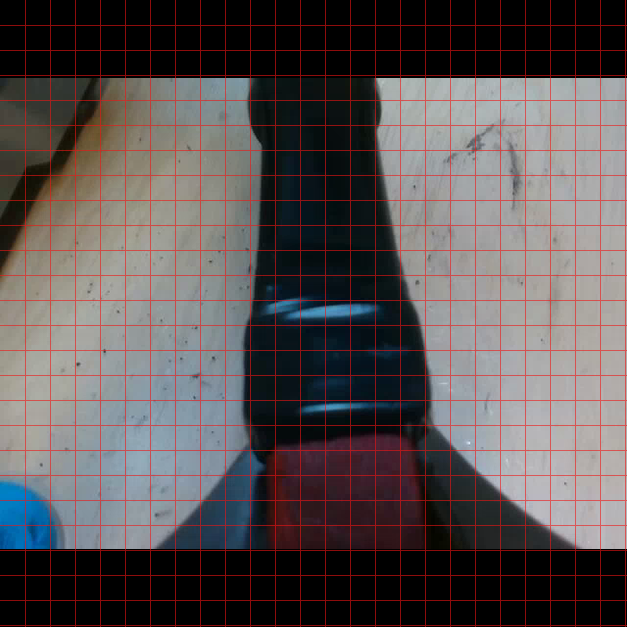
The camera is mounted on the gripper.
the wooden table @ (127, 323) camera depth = 25.2 cm.
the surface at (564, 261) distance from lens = 25.6 cm.
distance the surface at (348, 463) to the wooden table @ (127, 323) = 18.9 cm.
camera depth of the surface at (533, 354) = 24.1 cm.
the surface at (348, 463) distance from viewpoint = 8.5 cm.
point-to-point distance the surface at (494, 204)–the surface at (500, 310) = 5.2 cm.
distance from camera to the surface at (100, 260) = 26.3 cm.
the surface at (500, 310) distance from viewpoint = 24.9 cm.
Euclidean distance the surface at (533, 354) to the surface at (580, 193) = 8.1 cm.
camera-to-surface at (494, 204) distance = 26.7 cm.
